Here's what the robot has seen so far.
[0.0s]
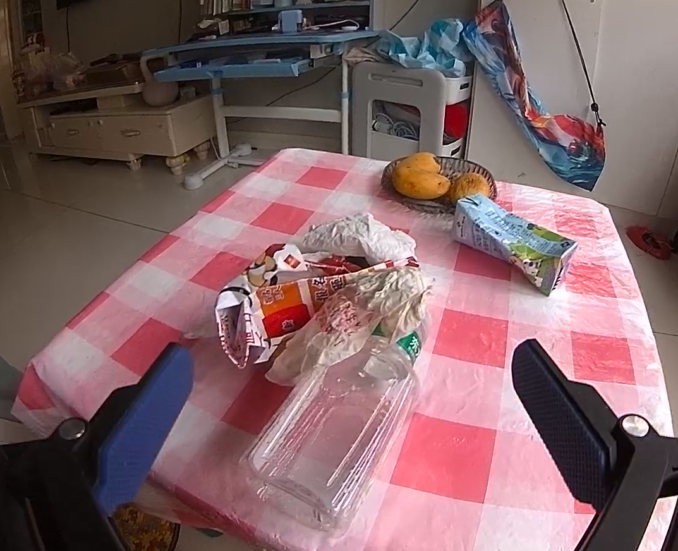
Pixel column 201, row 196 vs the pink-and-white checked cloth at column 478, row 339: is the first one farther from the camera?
Yep.

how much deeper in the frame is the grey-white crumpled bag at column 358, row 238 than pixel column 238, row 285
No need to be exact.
3 in.

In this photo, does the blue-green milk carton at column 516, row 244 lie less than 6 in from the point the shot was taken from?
Nope.

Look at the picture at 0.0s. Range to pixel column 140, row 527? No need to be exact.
17 in.

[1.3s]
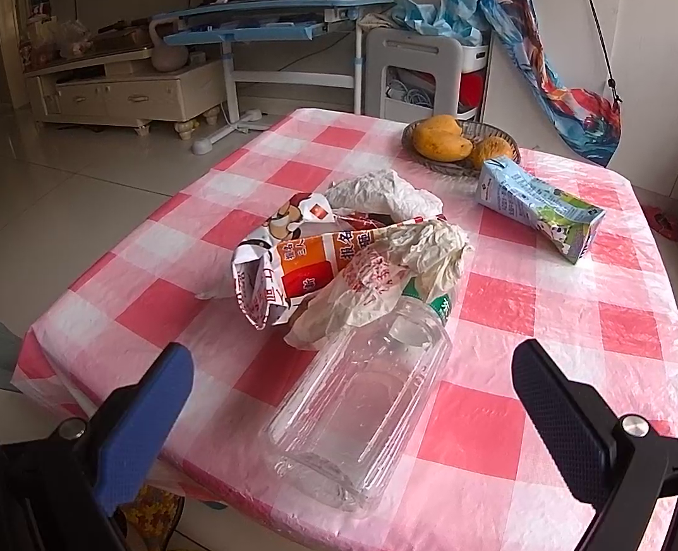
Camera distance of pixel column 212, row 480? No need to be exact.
7 in.

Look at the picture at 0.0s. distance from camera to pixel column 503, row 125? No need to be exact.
44 in.

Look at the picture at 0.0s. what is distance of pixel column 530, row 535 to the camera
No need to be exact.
6 in.

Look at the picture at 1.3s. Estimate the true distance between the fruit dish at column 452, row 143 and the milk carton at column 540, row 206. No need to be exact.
6 in.

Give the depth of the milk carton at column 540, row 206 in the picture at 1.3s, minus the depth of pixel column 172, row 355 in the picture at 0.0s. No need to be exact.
8 in.

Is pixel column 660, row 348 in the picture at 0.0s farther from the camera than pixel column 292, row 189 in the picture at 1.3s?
Yep.

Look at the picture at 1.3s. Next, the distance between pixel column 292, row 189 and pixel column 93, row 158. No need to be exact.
64 in.

